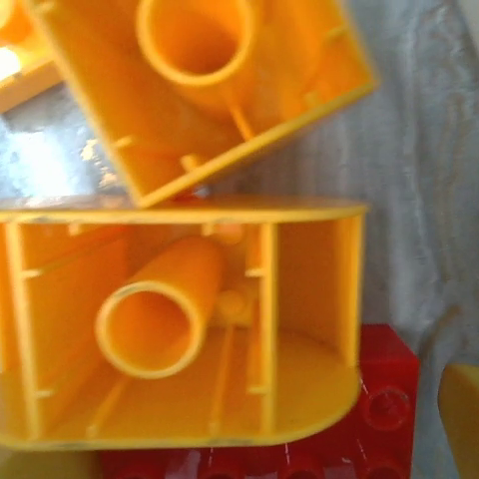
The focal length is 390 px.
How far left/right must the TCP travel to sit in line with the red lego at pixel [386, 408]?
1.9 centimetres to the right
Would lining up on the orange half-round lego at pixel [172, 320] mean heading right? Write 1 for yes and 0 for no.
0
